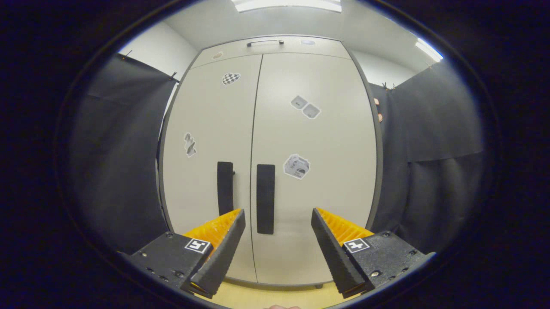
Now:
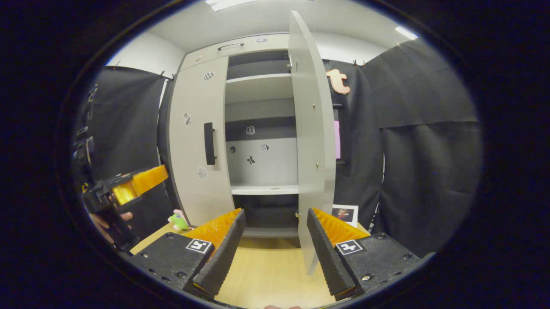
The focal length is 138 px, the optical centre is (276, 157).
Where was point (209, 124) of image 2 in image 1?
[228, 163]
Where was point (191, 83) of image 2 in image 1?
[203, 86]
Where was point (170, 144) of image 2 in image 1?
[164, 175]
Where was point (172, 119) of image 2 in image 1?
[168, 138]
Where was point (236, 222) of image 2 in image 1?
on the gripper
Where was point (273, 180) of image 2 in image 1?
hidden
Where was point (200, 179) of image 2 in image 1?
hidden
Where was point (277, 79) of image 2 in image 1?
hidden
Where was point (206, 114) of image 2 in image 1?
[222, 140]
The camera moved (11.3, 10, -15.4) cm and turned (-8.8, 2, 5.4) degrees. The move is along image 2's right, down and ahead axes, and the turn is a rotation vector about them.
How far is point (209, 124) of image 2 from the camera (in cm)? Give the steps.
Same point in image 1: (228, 163)
Lens distortion: too large to triangulate
Depth ≈ 37.6 cm
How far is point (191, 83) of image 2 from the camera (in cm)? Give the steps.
Same point in image 1: (203, 86)
Lens distortion: too large to triangulate
Depth ≈ 39.4 cm
